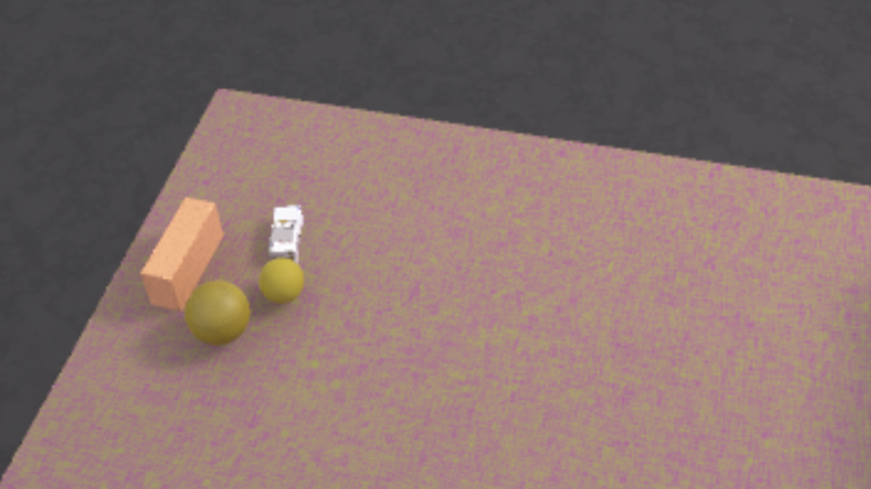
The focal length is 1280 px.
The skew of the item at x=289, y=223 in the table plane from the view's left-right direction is 88 deg.
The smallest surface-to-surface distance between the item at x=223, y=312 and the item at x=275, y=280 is 17 mm.
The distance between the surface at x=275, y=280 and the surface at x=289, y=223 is 84 mm.
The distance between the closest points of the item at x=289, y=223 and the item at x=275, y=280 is 16 mm.
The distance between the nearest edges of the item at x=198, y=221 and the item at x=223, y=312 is 20 mm.
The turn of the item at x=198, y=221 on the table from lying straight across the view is 72 deg.
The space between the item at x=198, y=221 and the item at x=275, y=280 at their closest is 64 mm.
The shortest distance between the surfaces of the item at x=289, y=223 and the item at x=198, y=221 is 51 mm.
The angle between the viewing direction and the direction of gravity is 40 deg.
